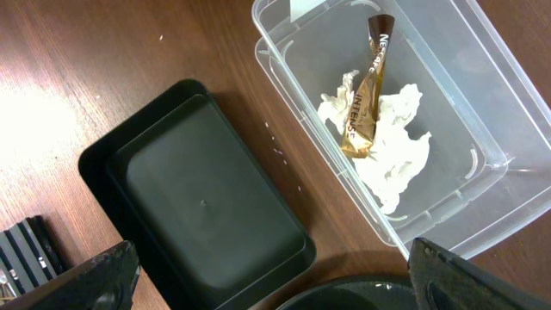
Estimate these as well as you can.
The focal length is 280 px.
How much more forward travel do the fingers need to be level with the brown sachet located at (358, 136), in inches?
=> 9.4 in
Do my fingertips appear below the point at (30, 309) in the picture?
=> no
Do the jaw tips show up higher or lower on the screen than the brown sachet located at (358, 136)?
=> lower
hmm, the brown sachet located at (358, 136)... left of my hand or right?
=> right
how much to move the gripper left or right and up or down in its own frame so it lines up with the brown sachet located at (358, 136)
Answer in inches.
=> 3.9 in right, 2.1 in down
